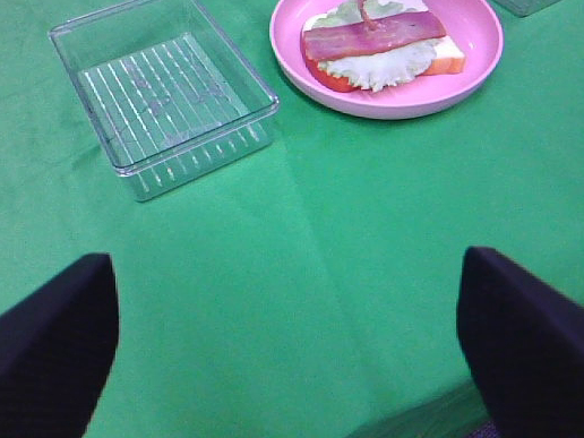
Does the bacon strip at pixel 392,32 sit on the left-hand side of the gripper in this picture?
no
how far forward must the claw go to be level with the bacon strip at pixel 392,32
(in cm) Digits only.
40.3
